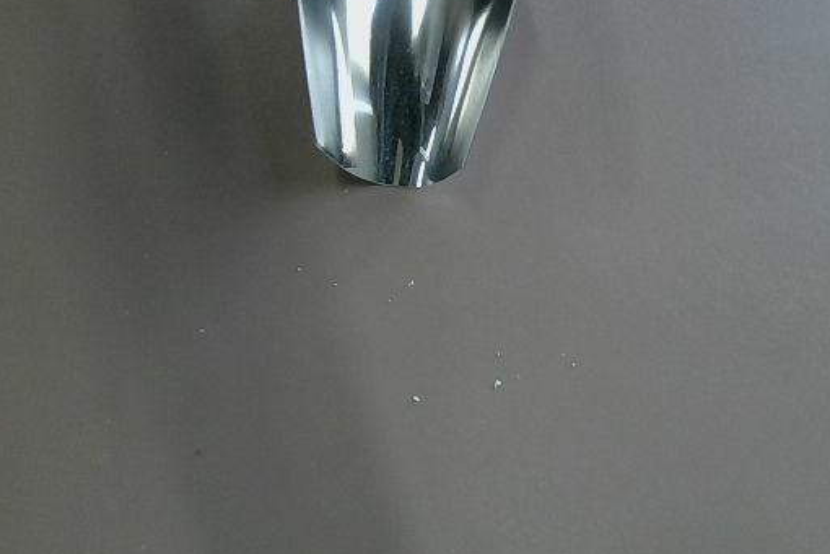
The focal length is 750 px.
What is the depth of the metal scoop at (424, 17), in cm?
32.5
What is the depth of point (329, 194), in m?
0.359
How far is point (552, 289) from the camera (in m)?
0.362
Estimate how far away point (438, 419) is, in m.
0.361
